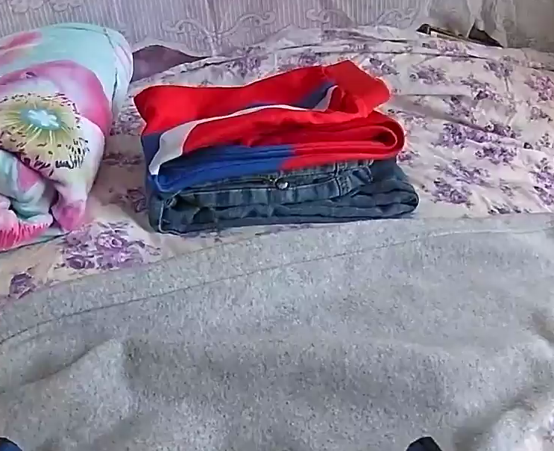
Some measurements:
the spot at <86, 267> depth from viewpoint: 31 cm
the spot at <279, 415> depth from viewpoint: 23 cm
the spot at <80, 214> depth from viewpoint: 34 cm
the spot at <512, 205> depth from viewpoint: 47 cm
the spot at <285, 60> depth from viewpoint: 65 cm
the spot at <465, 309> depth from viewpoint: 31 cm
